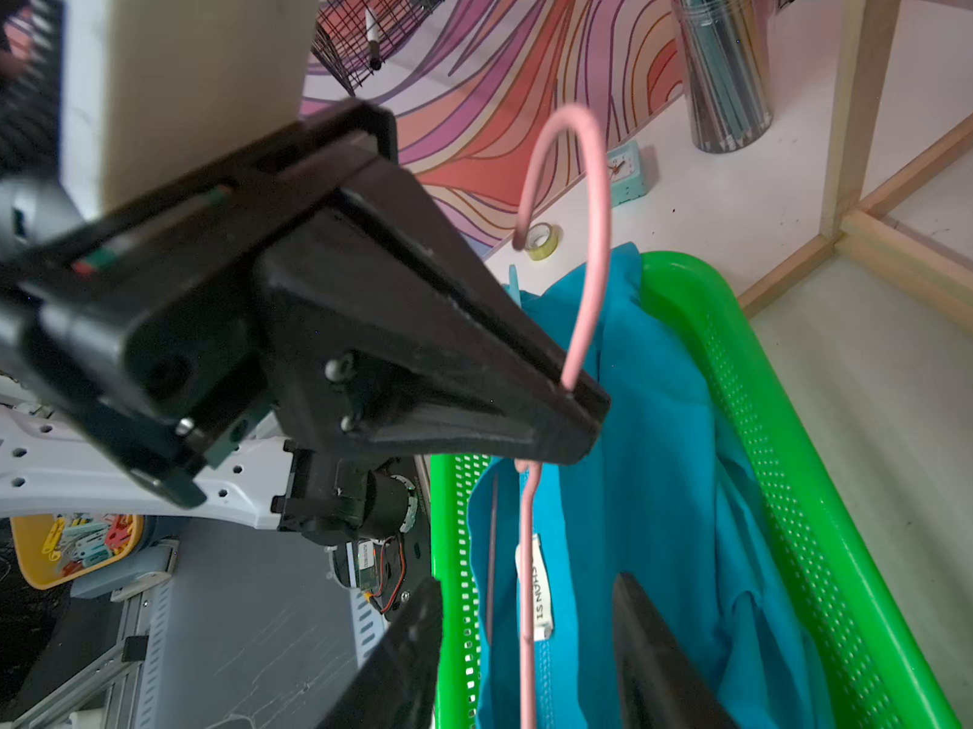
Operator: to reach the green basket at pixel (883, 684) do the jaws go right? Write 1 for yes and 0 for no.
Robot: 1
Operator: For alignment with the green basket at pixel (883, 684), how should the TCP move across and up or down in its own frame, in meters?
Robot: right 0.162 and down 0.125
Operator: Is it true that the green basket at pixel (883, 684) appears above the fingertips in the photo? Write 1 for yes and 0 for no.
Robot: 0
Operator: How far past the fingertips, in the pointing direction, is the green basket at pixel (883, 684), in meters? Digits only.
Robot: 0.049
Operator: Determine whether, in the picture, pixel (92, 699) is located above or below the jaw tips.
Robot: below
